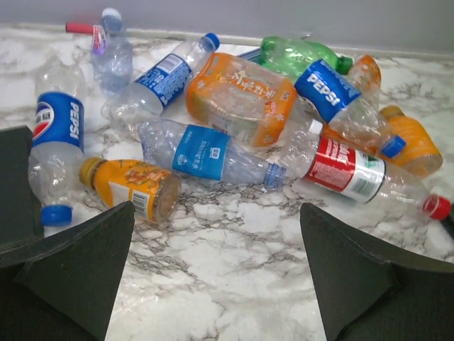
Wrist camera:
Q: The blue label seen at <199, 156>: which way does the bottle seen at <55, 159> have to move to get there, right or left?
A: right
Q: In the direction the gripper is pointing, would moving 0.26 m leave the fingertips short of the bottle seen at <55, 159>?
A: no
